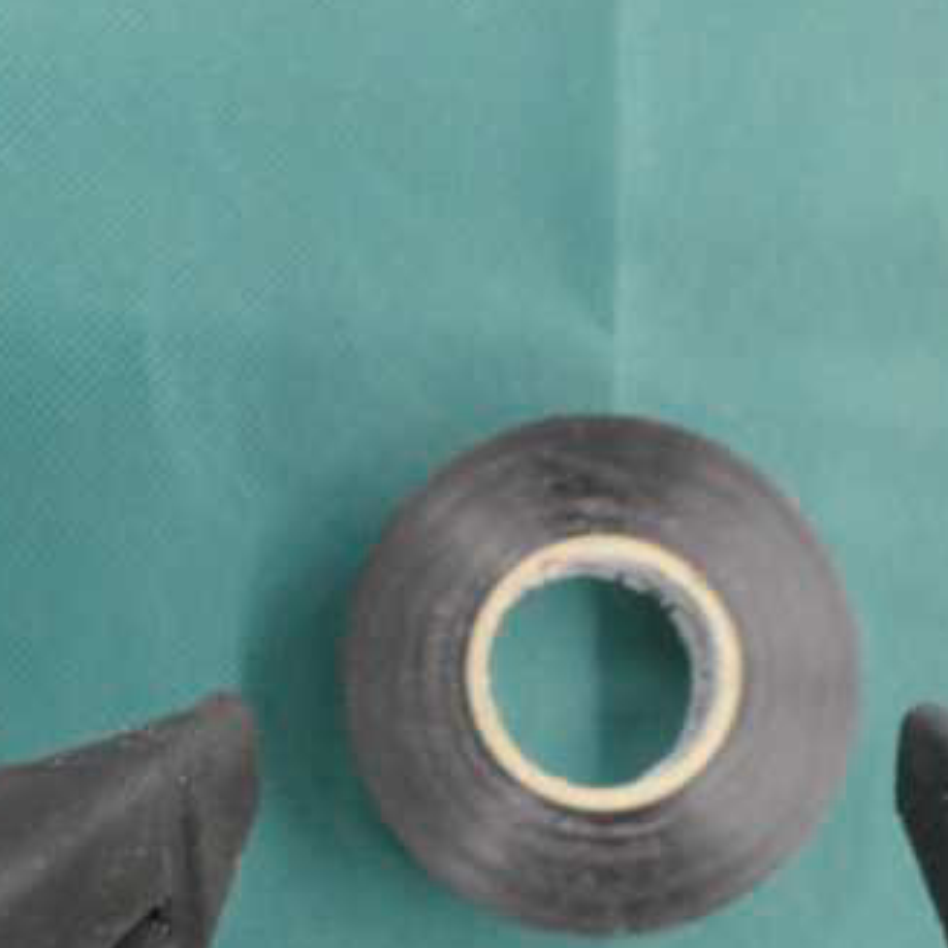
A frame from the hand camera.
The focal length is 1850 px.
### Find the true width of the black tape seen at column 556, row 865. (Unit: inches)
About 2.7 inches

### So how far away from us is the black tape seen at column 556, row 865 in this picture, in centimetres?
About 24.6 centimetres

